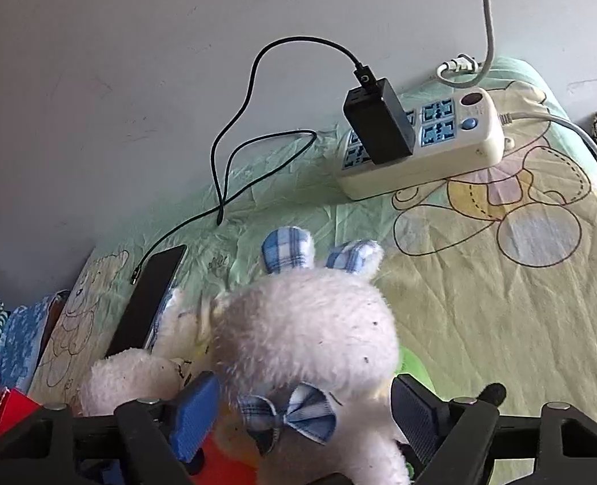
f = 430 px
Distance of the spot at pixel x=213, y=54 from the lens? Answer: 501 mm
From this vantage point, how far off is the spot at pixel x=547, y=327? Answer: 226 mm
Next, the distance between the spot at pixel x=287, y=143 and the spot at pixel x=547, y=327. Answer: 429 mm
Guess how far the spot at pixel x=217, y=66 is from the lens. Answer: 512 mm
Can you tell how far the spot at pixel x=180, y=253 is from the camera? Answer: 517 mm
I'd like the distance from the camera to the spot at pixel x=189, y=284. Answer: 471 mm
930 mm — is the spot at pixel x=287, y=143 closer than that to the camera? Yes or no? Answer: yes
